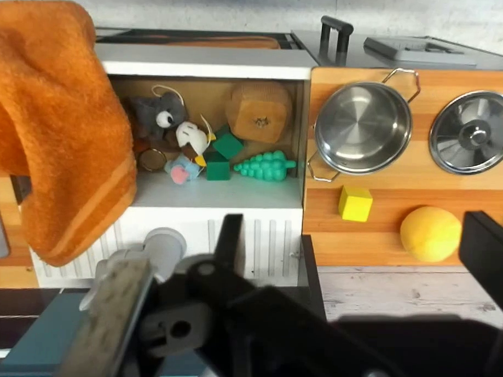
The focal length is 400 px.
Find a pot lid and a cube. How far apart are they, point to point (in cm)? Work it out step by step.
Pot lid: at (473, 132), depth ≈ 43.2 cm
Cube: at (355, 203), depth ≈ 43.8 cm
Difference in the image plane ≈ 14.8 cm
Depth difference = 43.8 - 43.2 = 0.6 cm
Distance = √(difference in the image plane² + depth difference²) = √(14.8² + 0.6²) = 14.8 cm
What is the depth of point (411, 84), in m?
0.414
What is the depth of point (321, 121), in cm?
42.2
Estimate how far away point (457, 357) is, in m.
0.084
